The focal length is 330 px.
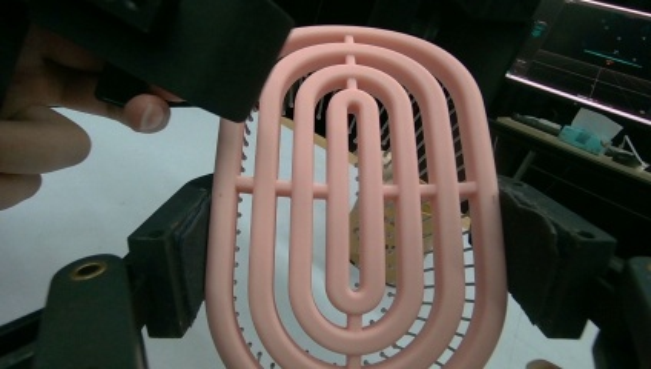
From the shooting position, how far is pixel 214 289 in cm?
7.6

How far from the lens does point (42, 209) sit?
0.810ft

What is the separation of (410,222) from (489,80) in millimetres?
1668

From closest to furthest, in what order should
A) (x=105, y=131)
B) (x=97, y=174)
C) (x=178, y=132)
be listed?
(x=97, y=174), (x=105, y=131), (x=178, y=132)

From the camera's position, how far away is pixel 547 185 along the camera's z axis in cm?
147.9

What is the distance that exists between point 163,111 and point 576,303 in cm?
15.0

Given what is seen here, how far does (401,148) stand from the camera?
0.086m

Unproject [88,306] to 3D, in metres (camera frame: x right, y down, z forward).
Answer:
(-0.034, 0.017, 0.047)

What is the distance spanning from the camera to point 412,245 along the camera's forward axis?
0.079 meters

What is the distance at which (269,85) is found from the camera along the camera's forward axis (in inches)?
3.53

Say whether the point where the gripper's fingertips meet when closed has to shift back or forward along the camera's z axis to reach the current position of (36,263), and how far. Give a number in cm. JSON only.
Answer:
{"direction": "forward", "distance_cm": 9.3}

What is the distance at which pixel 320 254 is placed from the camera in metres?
0.300

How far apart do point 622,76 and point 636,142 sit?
0.265 m

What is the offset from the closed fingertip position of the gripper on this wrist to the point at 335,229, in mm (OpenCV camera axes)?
(-6, 2, -33)

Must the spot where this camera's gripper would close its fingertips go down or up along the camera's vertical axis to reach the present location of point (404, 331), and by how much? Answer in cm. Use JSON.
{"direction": "down", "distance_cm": 2.5}

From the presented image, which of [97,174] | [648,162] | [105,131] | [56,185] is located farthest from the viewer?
[648,162]

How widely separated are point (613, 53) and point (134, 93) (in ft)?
5.456

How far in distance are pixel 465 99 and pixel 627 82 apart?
162.7cm

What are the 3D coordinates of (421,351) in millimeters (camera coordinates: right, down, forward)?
(22, 38, 75)

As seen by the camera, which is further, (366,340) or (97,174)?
(97,174)

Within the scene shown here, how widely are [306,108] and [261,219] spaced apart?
32 millimetres

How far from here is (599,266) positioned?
2.42 inches

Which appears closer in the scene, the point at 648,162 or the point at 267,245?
the point at 267,245

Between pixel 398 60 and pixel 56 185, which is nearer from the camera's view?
pixel 398 60

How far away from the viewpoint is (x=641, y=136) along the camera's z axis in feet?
4.181

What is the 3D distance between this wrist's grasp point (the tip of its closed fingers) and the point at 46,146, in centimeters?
10.6

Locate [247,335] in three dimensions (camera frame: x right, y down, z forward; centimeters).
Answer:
(-4.8, 9.5, 21.0)
